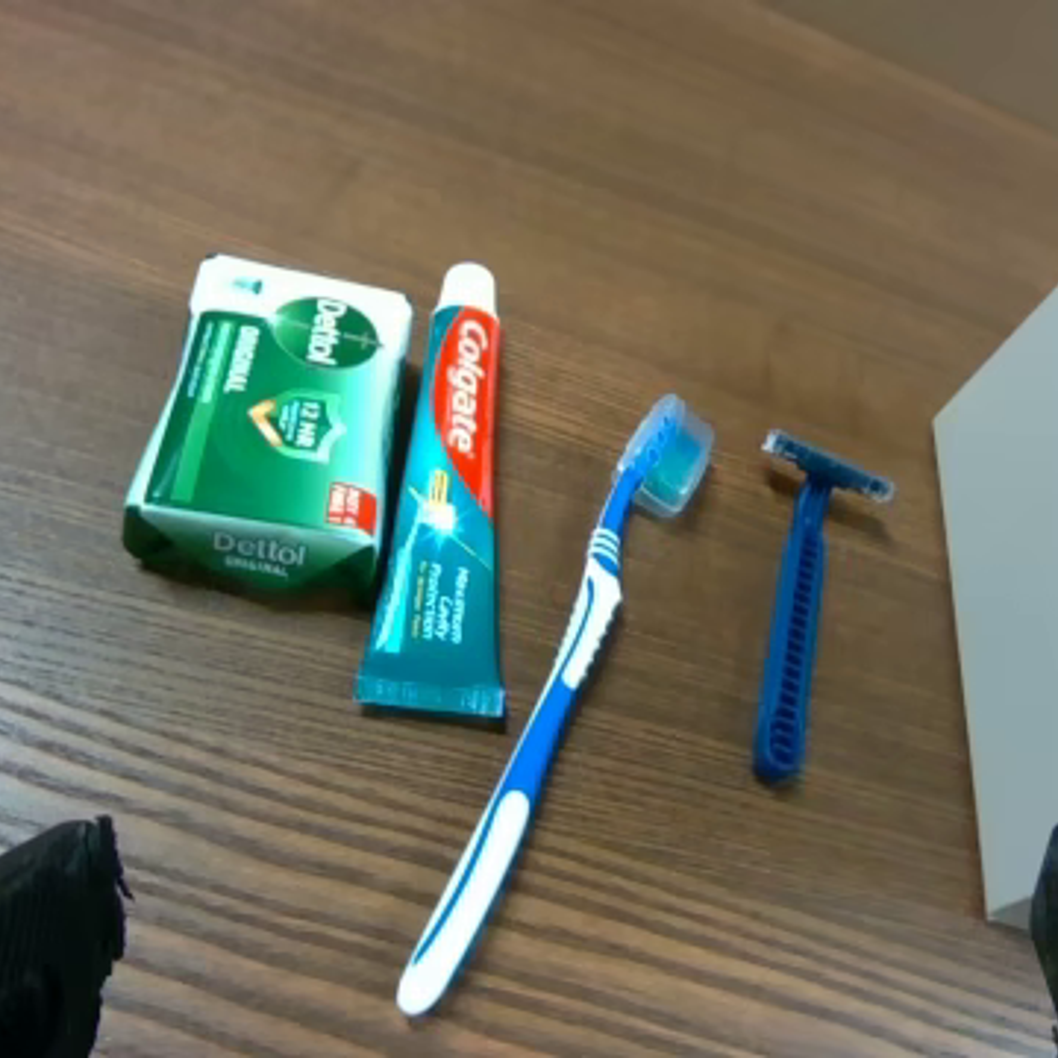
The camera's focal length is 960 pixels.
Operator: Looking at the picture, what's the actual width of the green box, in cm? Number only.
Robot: 5.1
